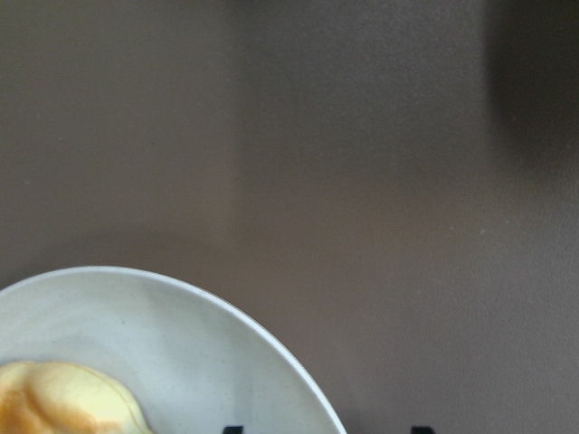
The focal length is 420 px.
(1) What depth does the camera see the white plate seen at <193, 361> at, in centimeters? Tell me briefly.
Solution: The estimated depth of the white plate seen at <193, 361> from the camera is 17 cm.
